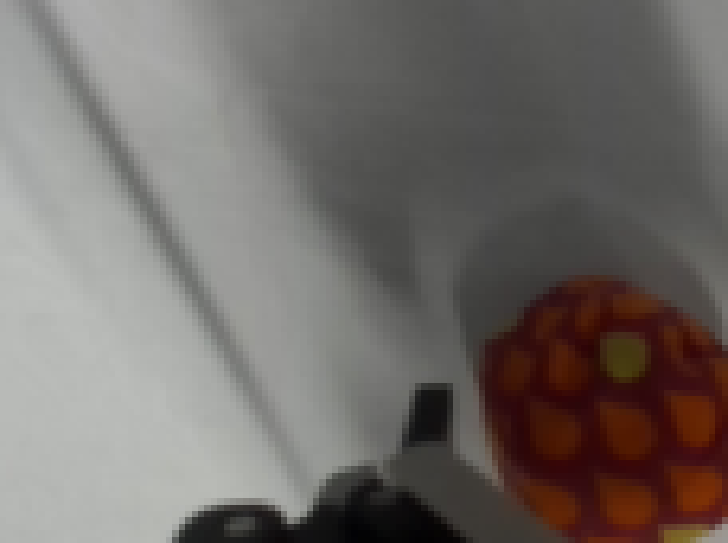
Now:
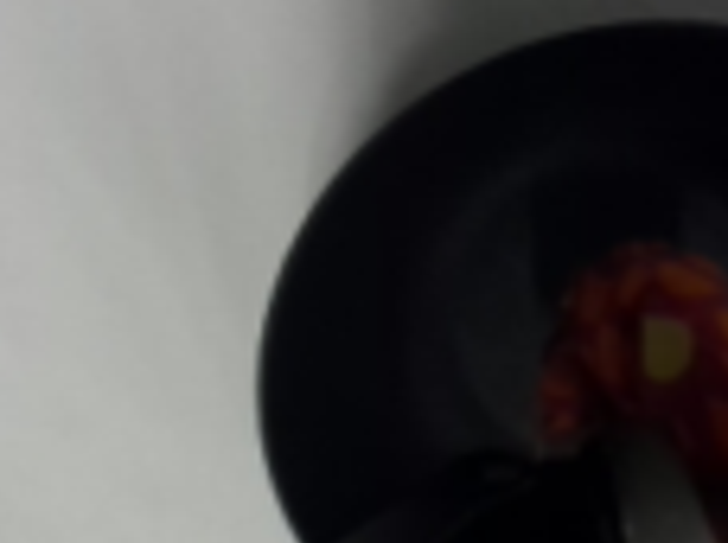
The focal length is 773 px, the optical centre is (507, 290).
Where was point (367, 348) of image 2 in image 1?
out of view
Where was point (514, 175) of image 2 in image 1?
out of view
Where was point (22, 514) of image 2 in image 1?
out of view
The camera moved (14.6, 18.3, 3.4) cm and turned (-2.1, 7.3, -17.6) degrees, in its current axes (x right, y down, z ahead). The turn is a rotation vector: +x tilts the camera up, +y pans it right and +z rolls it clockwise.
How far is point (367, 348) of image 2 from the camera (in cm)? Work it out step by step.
Match in image 1: out of view, so can't triangulate
Depth ≈ 19.8 cm
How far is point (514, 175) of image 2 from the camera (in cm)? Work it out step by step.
Match in image 1: out of view, so can't triangulate
Depth ≈ 20.8 cm
